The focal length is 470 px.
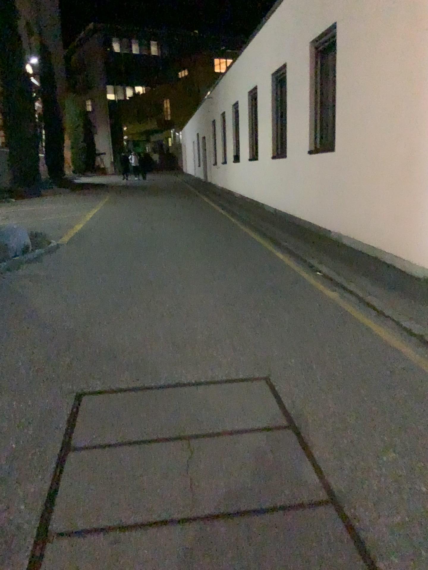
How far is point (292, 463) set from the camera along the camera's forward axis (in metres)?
2.18

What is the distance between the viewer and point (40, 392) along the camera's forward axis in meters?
2.87

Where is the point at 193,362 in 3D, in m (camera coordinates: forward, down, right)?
(3.25, 0.58, -0.13)

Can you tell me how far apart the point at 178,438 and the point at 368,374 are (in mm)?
1353

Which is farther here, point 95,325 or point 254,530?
point 95,325

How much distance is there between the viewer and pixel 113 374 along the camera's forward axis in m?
3.09

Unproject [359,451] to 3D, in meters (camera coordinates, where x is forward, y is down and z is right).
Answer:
(2.25, 0.82, 0.69)

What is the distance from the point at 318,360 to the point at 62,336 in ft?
6.47

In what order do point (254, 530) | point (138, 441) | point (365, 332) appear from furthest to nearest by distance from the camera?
point (365, 332) → point (138, 441) → point (254, 530)

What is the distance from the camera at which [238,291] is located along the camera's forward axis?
4.83 metres

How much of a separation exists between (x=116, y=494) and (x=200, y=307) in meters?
2.49

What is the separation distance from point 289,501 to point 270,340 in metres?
1.73

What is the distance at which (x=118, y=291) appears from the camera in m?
4.88

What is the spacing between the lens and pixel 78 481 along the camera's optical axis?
2.09m

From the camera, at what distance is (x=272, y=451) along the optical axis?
2.27 m

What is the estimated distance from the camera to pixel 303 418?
2.54m

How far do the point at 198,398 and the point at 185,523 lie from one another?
0.97 m

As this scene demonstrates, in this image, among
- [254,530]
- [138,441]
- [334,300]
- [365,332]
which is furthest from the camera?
[334,300]

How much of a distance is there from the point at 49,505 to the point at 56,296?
305cm

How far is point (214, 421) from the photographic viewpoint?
2541mm

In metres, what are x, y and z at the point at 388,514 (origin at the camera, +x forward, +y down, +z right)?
(1.86, 0.93, 0.69)
